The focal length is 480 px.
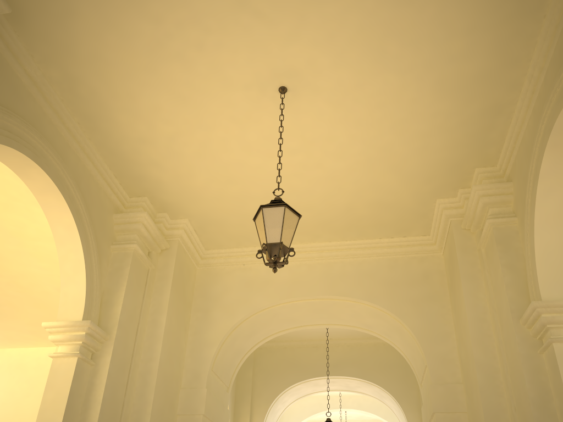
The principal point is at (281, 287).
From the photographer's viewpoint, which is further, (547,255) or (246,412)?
(246,412)

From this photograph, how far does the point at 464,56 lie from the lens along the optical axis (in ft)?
17.5

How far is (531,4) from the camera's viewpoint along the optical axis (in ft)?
15.7

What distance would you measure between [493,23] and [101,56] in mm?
4264

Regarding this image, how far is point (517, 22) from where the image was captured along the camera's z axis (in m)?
4.97

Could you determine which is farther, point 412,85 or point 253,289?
point 253,289

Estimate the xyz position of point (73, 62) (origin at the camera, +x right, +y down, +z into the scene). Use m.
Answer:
(-2.40, -2.60, 5.56)

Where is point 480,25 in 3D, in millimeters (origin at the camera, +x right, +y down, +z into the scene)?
(2073, -2734, 5007)

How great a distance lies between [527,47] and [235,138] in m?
3.58

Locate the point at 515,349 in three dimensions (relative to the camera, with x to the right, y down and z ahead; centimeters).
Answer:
(280, 73, 576)

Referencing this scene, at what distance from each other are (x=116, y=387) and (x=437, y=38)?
19.1 feet

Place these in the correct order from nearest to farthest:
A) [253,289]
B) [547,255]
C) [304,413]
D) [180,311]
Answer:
[547,255]
[180,311]
[253,289]
[304,413]

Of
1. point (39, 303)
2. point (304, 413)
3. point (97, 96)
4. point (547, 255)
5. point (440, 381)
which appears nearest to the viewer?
point (547, 255)

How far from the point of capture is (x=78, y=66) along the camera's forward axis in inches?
221

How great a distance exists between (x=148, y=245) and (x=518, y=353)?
5584mm

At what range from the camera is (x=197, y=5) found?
492 cm

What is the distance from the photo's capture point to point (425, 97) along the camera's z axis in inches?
229

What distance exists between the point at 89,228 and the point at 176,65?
251cm

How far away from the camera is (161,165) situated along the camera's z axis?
276 inches

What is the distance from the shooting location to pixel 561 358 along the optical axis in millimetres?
5174

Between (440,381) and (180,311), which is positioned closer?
(440,381)

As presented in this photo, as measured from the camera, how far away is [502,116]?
19.8 ft

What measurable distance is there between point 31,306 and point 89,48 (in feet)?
26.6
